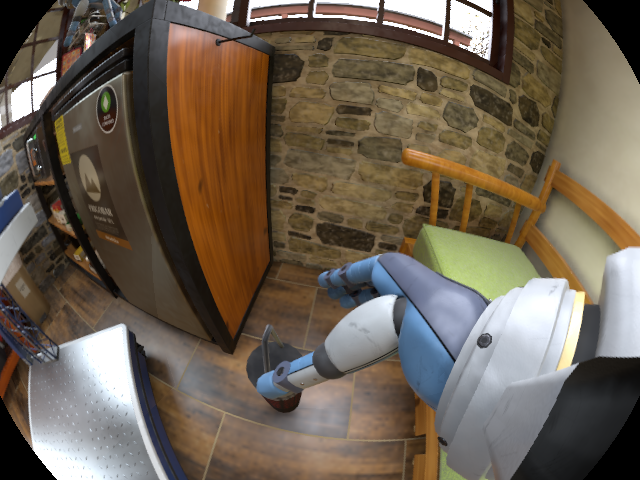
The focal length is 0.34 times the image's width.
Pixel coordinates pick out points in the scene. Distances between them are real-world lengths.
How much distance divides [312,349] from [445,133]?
2.880ft

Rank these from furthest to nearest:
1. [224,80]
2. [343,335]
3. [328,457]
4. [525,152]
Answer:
[525,152], [328,457], [224,80], [343,335]

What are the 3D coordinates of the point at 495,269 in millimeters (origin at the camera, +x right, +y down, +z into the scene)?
(513, 86, 476)

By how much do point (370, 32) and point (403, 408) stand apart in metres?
1.193

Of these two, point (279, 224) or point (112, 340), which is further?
point (279, 224)

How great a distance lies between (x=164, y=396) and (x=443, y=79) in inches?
54.12

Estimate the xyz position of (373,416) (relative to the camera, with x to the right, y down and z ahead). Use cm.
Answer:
(16.9, 55.6, 50.1)

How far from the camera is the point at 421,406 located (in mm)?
441

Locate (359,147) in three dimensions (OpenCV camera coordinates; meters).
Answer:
(0.132, -0.309, 0.664)

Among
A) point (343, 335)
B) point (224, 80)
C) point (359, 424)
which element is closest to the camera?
point (343, 335)

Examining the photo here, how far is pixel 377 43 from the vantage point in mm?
443

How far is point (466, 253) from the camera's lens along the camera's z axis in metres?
0.525

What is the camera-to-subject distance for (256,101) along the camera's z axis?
1.669ft

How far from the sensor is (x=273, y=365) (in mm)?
326

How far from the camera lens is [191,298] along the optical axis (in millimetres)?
441

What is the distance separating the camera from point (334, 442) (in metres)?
0.430

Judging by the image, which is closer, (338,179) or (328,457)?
(328,457)

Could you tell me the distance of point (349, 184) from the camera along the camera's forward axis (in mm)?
748

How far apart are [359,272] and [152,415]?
2.315 ft

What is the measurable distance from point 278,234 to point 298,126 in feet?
1.540

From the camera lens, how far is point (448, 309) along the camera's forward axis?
2.22 inches

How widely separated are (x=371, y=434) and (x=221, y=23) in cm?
109.8
